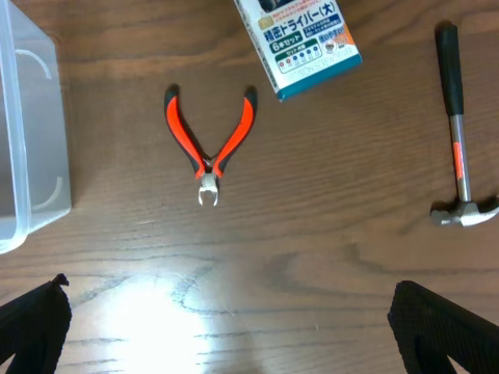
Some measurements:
- With respect to the gripper, is the pliers located on the left or on the right?
- Left.
- How far forward along the approach axis does the hammer sit relative to the gripper's fingertips?
- 19.5 cm.
- My fingers vs the hammer: how far apart, left to right?
- Right 21.6 cm.
- The pliers: how far in front of the fingers, along the direction the hand points?
- 21.6 cm.
